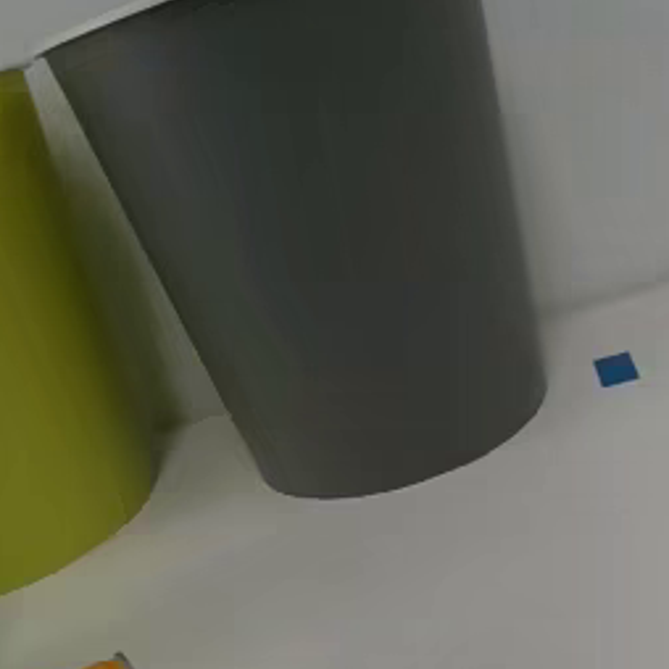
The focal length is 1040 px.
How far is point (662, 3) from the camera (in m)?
0.547
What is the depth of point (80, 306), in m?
0.522
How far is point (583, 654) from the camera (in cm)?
33.3
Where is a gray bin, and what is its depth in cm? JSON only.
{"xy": [327, 190], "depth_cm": 41.6}
